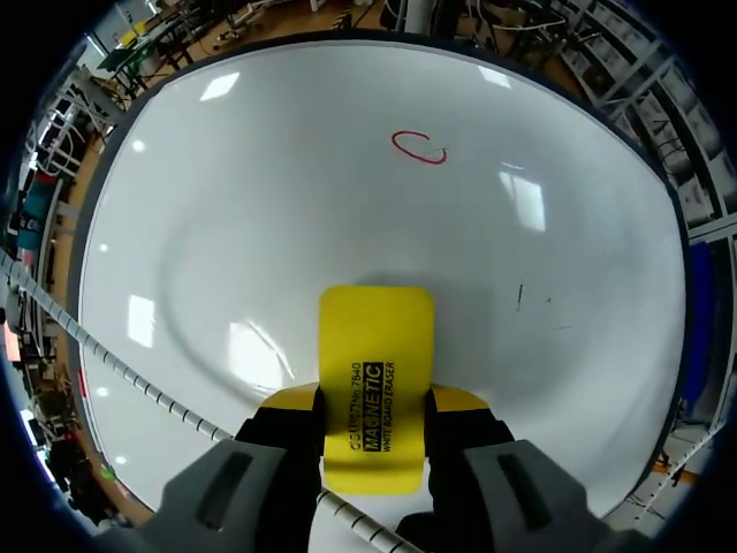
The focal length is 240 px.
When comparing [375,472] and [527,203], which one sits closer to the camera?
[375,472]

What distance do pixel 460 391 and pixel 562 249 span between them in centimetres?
12.7

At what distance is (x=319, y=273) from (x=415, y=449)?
10.0cm

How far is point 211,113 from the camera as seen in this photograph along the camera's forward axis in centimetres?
14.4

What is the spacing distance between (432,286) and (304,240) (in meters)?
0.075

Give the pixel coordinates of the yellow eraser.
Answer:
(377, 347)

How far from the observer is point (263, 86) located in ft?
0.482

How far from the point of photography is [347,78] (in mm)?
147

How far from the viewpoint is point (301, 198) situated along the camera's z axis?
5.26 inches

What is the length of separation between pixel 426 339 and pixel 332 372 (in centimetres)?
3.9

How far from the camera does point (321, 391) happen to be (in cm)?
8.9

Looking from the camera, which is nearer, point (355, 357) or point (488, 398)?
point (355, 357)

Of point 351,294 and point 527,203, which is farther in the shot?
point 527,203

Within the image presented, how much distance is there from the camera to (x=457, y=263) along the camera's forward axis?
0.130m

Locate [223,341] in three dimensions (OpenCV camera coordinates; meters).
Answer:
(-0.091, 0.036, 0.123)

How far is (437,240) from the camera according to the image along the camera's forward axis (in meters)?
0.132

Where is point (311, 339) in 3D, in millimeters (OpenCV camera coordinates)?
(-34, 31, 125)

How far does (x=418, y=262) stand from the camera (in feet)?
0.427
